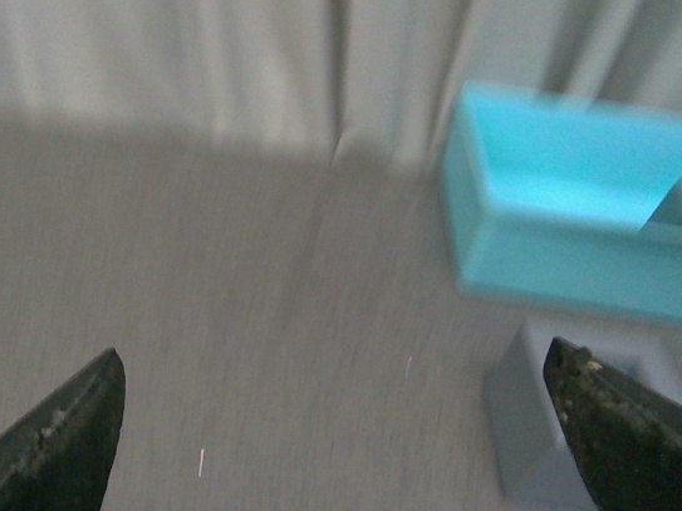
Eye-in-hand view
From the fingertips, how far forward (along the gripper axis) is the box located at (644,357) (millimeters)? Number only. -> 172
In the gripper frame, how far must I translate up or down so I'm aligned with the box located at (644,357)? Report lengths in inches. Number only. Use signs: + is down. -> 5.7
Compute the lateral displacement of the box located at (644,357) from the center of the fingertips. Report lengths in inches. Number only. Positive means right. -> 9.0
